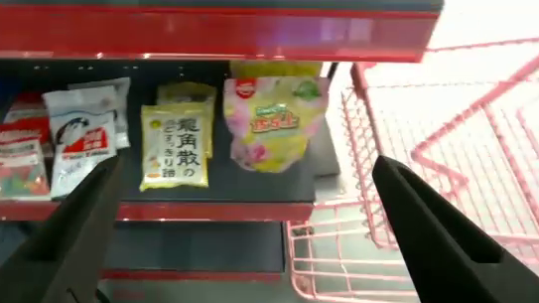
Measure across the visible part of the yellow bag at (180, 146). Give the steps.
Actual size ~ 11.9 cm
Edges: (143, 146), (203, 146)
Size in the image = 203 - 143 = 60 px
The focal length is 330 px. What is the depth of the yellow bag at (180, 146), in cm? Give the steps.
Distance = focal length * actual size / size in the image = 330 * 11.9 / 60 = 65.5 cm
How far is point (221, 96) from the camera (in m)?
0.728
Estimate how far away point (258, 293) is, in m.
1.018
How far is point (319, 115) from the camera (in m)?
0.537
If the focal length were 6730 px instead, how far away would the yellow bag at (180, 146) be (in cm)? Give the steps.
Distance = focal length * actual size / size in the image = 6730 * 11.9 / 60 = 1334.8 cm
